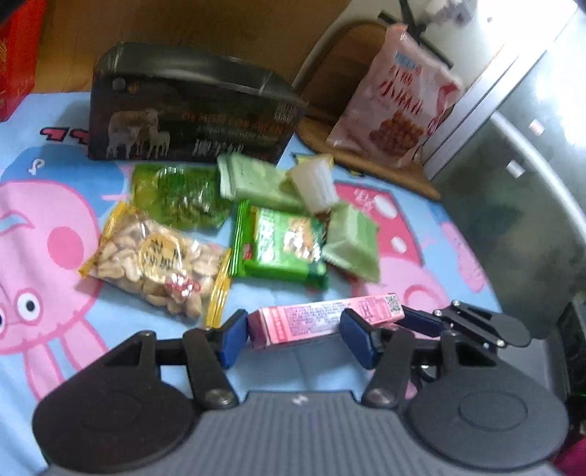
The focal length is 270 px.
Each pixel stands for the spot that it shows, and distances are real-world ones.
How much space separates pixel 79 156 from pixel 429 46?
57.2cm

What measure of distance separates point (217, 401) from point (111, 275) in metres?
0.11

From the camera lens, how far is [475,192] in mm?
527

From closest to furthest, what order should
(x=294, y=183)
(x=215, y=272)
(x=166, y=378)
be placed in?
1. (x=166, y=378)
2. (x=215, y=272)
3. (x=294, y=183)

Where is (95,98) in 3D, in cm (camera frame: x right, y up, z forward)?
(-15.4, 11.6, 13.8)

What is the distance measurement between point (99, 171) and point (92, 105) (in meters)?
0.06

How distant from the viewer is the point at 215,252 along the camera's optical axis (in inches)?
6.92

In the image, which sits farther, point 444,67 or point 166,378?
point 444,67

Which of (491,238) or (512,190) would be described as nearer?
(512,190)

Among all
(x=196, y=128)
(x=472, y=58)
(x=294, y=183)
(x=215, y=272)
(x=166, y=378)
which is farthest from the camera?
(x=472, y=58)

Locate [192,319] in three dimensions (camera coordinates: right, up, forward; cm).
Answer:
(-6.5, -4.1, 15.3)

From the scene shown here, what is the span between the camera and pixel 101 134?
0.16 meters

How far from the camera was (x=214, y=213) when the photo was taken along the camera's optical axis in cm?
20.0

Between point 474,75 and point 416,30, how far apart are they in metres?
0.23

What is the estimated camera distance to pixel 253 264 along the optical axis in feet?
0.59

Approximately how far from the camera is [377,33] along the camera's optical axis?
32.0cm

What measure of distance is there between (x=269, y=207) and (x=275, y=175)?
0.130ft

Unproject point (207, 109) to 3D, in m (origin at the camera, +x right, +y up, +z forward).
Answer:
(-0.077, 0.119, 0.197)

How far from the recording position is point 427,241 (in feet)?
1.21

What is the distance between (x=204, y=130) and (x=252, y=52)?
8.30 inches

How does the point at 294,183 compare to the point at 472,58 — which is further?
the point at 472,58

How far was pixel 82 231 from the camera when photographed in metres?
0.14

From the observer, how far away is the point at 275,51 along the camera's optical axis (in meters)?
0.32
